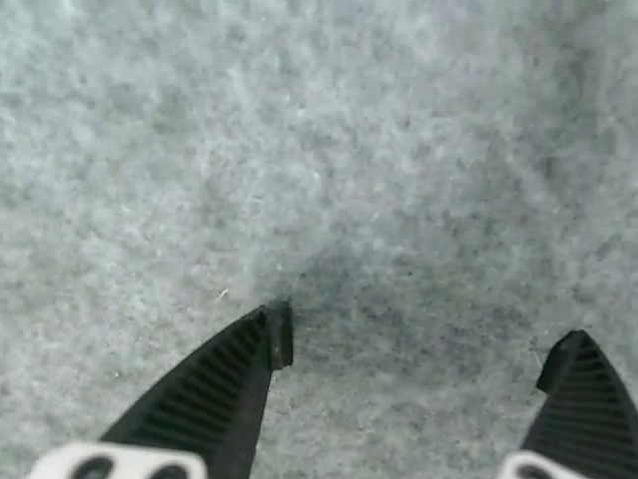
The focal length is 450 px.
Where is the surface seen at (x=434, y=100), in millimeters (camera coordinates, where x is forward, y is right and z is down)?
(109, 28, -33)

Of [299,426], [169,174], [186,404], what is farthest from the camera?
[299,426]

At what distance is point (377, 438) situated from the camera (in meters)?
0.136

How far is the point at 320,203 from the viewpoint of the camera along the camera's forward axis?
0.114m

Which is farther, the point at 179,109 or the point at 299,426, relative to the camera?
the point at 299,426

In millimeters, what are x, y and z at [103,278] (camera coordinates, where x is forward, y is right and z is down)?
(117, -55, 10)

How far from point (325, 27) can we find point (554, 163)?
0.218 ft

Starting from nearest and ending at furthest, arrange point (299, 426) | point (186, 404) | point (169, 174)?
point (186, 404) < point (169, 174) < point (299, 426)

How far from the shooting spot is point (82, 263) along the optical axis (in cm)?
11.5

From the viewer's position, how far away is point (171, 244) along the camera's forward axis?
0.378ft

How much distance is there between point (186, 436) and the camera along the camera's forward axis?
83 millimetres

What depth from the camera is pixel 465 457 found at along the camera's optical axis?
0.140m

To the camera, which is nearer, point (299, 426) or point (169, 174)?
point (169, 174)

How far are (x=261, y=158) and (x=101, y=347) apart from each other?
0.218 feet

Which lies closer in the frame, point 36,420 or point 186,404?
point 186,404

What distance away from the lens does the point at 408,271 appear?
0.397 ft

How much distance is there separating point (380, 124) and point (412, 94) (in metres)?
0.010

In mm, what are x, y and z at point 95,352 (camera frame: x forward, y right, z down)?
(122, -60, 30)

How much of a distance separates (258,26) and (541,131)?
0.239 ft

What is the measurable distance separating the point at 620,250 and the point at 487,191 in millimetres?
43

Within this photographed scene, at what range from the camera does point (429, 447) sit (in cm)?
13.8

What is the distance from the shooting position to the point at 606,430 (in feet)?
0.267

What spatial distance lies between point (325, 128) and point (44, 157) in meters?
0.066
